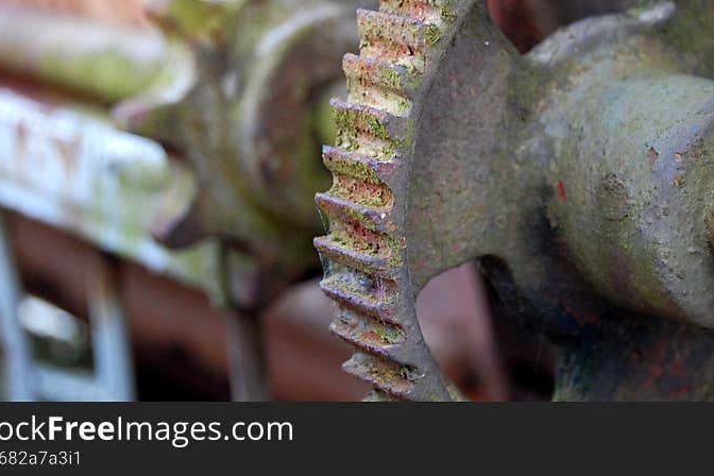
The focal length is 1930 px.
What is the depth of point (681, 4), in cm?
59.4
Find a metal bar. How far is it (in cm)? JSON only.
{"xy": [6, 305], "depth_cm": 107.0}
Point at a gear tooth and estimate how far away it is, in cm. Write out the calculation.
Location: (187, 17)
Edge pixels: (147, 4), (222, 28)
Size in pixels = √((222 − 147)² + (28 − 4)²) = 79 px
True size ≈ 2.9 cm
Depth = focal length × true size ÷ size in pixels = 1930 × 2.9 ÷ 79 = 70.8 cm
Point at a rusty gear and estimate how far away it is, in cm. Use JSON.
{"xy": [255, 89], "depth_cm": 71.3}
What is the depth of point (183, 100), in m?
0.707
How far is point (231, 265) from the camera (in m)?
0.785
